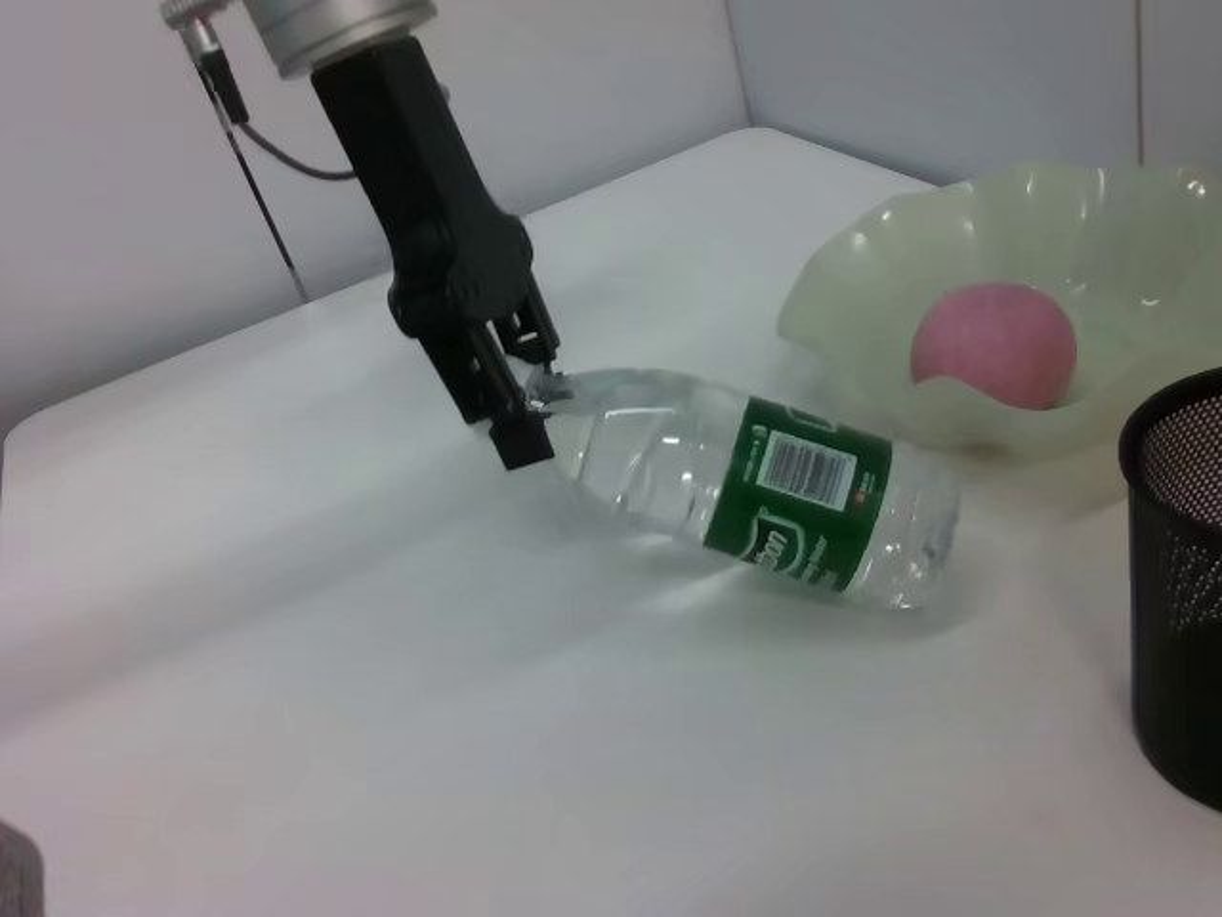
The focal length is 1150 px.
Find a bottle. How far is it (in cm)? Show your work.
Pixel: (846, 511)
Opposite edges: (549, 417), (949, 545)
Size in the image = √((949 - 549)² + (545 - 417)²) = 420 px
Physical size ≈ 15.2 cm
Depth = focal length · physical size / size in the image = 1150 · 15.2 / 420 = 41.6 cm
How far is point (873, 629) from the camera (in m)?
0.43
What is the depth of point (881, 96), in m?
0.76
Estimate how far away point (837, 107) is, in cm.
81.5
